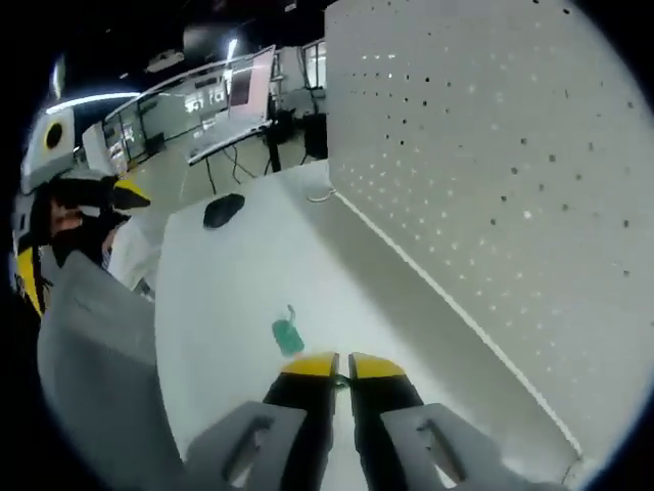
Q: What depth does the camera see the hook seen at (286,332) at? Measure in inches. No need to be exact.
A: 9
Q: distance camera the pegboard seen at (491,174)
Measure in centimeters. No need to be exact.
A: 14
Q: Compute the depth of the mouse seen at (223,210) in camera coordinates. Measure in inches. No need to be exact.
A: 15
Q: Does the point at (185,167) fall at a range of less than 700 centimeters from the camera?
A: Yes.
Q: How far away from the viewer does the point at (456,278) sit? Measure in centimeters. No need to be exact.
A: 22
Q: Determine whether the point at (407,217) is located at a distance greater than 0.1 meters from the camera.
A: Yes.
